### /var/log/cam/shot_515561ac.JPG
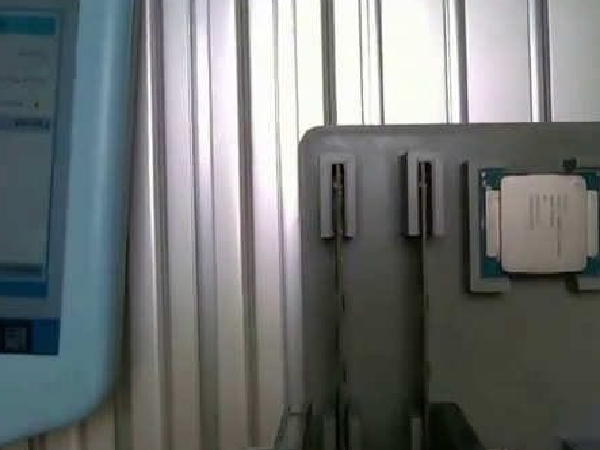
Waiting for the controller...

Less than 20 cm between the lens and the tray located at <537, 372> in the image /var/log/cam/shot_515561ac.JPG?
No.

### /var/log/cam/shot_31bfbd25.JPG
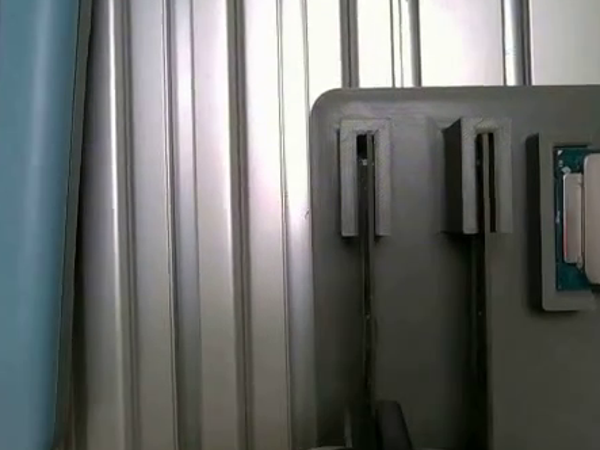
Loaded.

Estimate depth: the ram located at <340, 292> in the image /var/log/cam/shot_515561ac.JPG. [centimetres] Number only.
22.2

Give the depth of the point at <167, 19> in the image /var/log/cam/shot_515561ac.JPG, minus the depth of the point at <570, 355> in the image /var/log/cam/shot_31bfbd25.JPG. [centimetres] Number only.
7.5

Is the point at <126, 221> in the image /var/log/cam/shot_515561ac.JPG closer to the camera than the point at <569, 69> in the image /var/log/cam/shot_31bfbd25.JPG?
No.

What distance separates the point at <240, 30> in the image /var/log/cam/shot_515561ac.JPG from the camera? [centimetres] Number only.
25.1

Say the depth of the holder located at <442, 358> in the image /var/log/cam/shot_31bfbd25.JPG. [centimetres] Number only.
17.9

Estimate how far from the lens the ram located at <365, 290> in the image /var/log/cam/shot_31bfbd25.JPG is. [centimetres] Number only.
17.8

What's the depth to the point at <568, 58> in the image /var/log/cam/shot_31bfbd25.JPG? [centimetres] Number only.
18.2

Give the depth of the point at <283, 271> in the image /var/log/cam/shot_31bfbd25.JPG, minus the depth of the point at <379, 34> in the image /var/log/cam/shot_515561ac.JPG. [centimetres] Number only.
-5.8

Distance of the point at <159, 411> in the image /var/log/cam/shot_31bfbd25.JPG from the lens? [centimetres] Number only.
19.2

